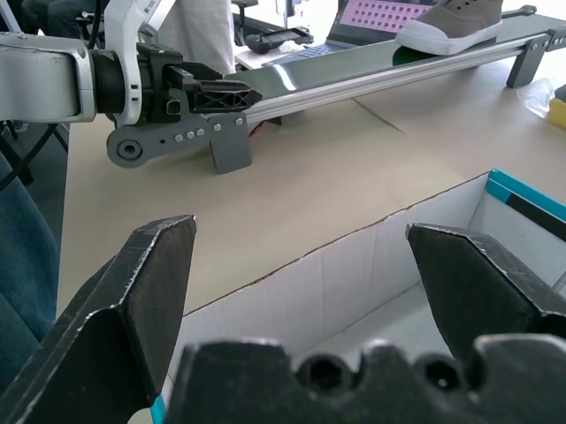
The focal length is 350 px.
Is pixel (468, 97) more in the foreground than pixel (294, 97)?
nope

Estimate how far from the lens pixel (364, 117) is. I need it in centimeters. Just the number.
48

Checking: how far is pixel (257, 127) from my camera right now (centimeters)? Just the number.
46

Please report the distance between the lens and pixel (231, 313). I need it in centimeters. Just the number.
17

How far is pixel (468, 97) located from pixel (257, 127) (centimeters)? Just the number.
32

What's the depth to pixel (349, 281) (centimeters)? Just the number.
22

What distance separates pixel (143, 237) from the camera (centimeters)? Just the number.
7

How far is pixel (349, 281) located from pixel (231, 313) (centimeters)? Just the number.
8

